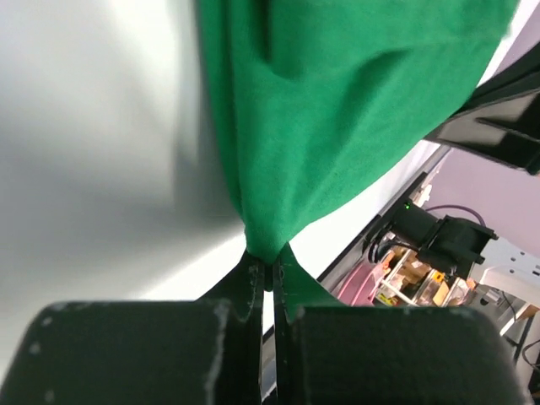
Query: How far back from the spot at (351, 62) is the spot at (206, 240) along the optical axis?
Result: Something like 0.041 m.
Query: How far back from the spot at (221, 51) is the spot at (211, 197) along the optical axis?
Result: Something like 0.039 m.
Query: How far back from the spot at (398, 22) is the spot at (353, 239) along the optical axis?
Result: Something like 0.330 m.
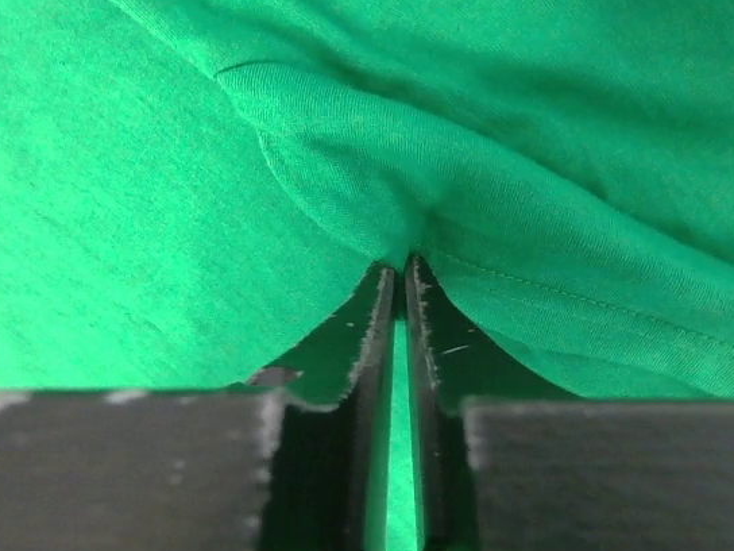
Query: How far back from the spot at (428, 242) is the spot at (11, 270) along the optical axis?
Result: Something like 0.039 m.
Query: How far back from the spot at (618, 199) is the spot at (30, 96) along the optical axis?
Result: Something like 0.030 m.
